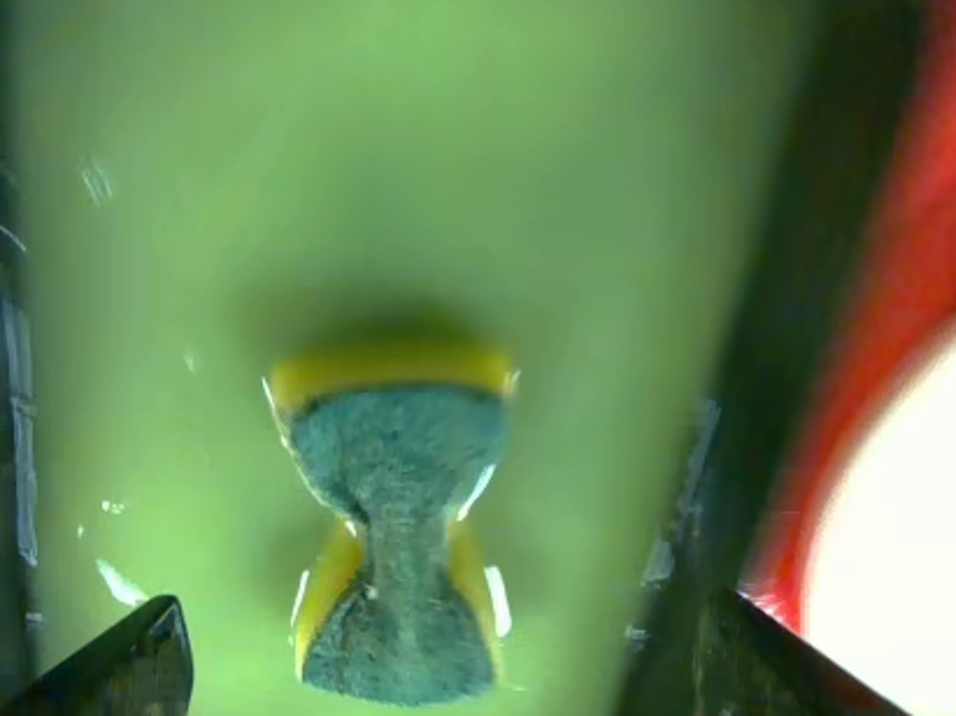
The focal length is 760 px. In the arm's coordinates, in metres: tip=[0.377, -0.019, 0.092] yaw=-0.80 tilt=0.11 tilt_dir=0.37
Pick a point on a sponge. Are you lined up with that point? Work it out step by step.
Sponge: at (391, 410)
Spot straight below the gripper: (431, 418)
Offset right in the image ≈ -0.008 m
Offset up in the image ≈ 0.002 m
Image right, in the arm's axes = (cos(yaw), sin(yaw)) = (cos(-0.80), sin(-0.80)) = (0.697, -0.717)
Image up, in the arm's axes = (-sin(yaw), cos(yaw)) = (0.717, 0.697)
Move = offset right × image right + offset up × image up = -0.008 × (0.697, -0.717) + 0.002 × (0.717, 0.697) = (-0.004, 0.007) m
New position = tip + move = (0.377, -0.019) + (-0.004, 0.007) = (0.373, -0.012) m
Distance to move = √((-0.004)² + 0.007²) = 0.008 m
Lined up (within 0.02 m)? 0.008 < 0.02, so yes
